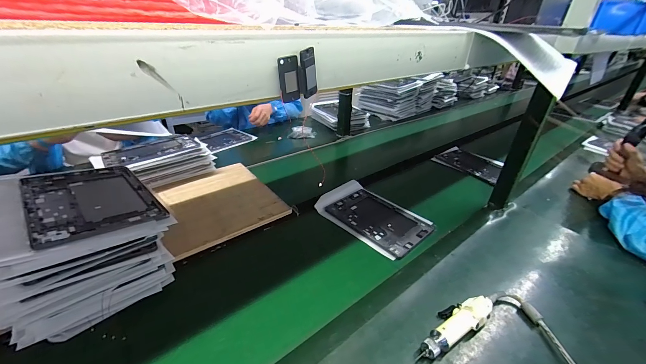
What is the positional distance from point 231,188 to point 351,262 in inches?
16.25

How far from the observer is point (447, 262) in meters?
0.63

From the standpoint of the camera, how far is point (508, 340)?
19.54 inches

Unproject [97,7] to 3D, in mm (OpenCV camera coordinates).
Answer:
(-181, -140, 222)

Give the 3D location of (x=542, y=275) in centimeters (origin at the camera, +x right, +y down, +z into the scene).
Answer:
(49.5, 21.0, 63.0)

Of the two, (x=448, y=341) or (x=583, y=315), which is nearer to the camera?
(x=448, y=341)

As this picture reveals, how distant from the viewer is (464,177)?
1.01 meters

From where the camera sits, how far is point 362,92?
1540 mm

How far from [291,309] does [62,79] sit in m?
0.49

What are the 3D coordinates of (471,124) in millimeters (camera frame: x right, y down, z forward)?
(943, -365, 1779)

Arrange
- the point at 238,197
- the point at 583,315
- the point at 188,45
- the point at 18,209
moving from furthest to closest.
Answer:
the point at 238,197
the point at 583,315
the point at 18,209
the point at 188,45

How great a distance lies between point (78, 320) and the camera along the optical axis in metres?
0.44

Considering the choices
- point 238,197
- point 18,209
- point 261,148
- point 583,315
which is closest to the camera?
point 18,209

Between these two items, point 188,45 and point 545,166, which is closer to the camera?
point 188,45

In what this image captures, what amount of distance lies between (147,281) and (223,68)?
1.514ft

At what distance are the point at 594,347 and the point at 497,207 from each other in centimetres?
38.0

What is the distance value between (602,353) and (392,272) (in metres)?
0.37

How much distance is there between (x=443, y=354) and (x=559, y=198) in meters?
0.74

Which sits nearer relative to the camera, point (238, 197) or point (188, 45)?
point (188, 45)

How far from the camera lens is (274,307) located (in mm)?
529

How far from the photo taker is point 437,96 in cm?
160.0

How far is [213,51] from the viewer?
19.3 cm

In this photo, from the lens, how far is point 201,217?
688mm
